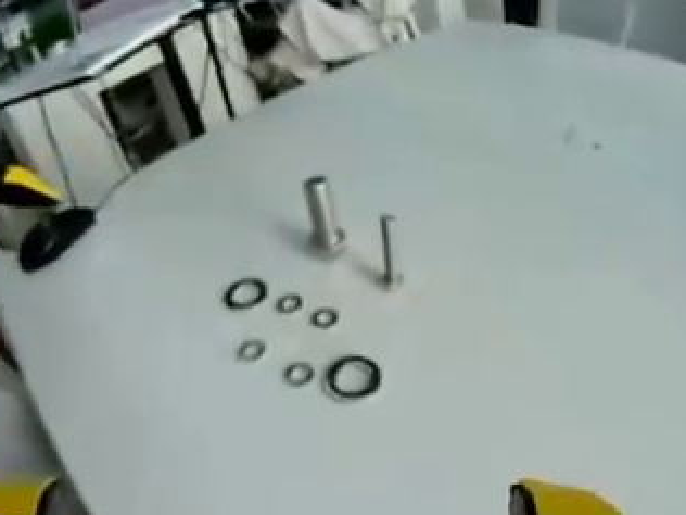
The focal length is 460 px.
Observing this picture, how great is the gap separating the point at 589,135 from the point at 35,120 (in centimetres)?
200.1

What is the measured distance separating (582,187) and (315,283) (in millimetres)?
285

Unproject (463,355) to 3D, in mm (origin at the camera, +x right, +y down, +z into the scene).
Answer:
(79, 61, 287)

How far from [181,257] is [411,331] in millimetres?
225

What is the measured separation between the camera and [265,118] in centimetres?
64.6

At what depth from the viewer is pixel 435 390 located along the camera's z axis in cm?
26.9

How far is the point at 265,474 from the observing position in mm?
236

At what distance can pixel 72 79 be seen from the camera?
49.8 cm

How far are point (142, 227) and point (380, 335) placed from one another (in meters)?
0.300

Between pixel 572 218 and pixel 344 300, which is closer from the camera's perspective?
pixel 344 300

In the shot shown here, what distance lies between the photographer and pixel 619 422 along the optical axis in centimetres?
23.0

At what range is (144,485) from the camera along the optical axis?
23.4 centimetres

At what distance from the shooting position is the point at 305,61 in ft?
6.942

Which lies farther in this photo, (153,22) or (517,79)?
(517,79)

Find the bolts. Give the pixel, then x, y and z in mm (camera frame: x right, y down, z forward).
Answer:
[320, 218], at (-17, -31, 360)

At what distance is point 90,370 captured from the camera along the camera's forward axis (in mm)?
311

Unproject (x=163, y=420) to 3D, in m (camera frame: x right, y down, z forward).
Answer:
(-0.114, 0.106, 0.271)

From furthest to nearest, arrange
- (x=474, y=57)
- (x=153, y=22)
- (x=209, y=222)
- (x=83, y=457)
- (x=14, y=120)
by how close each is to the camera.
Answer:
(x=14, y=120) > (x=474, y=57) > (x=153, y=22) > (x=209, y=222) > (x=83, y=457)
